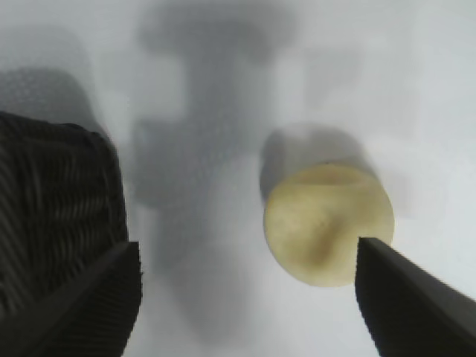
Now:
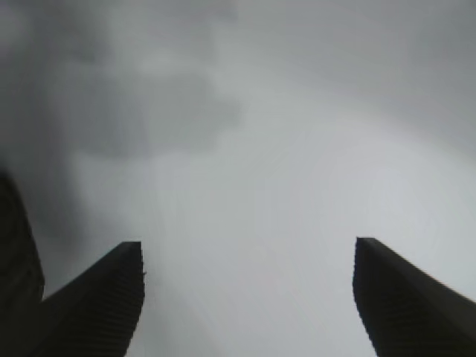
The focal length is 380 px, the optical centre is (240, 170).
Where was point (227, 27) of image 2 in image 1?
out of view
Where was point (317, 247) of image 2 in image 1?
out of view
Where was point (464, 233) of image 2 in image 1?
out of view
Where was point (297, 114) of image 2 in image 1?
out of view
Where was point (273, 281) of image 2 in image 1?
out of view
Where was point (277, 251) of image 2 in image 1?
out of view
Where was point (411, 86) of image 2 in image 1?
out of view
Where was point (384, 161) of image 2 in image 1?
out of view
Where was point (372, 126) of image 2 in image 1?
out of view
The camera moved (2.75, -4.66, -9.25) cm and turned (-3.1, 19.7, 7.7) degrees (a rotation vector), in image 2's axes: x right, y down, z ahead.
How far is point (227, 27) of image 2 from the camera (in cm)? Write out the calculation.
In image 1: out of view, so can't triangulate
Depth by eye: about 29.3 cm
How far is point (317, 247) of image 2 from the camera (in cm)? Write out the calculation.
In image 1: out of view, so can't triangulate
Depth by eye: about 32.9 cm
